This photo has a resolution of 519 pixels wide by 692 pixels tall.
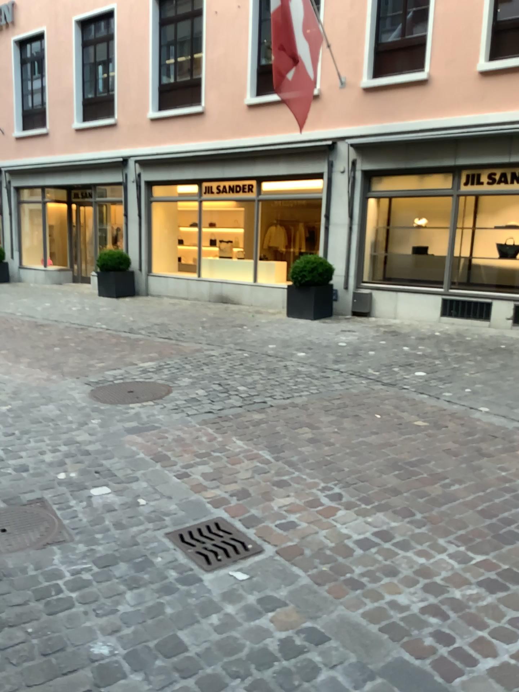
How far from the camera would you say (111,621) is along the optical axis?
2023 millimetres

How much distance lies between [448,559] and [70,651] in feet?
5.08

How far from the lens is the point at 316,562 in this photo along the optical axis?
2434mm

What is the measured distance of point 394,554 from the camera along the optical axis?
2498mm

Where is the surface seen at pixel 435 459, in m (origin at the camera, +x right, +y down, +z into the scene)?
(1.11, 0.76, 3.60)

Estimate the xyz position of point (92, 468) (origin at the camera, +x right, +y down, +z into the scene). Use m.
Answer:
(-1.00, 0.77, 3.43)

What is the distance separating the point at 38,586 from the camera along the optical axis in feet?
7.27

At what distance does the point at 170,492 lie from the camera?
313 centimetres

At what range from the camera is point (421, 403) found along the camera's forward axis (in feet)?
16.0

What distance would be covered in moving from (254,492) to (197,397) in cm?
194

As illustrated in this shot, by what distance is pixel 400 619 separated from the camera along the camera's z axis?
2.06m

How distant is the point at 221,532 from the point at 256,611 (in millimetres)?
615

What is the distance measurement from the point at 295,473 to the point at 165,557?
1127 mm

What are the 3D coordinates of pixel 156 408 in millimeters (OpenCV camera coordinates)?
(-827, 568, 4668)

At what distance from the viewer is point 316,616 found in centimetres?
208

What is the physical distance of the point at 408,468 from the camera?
3.46m
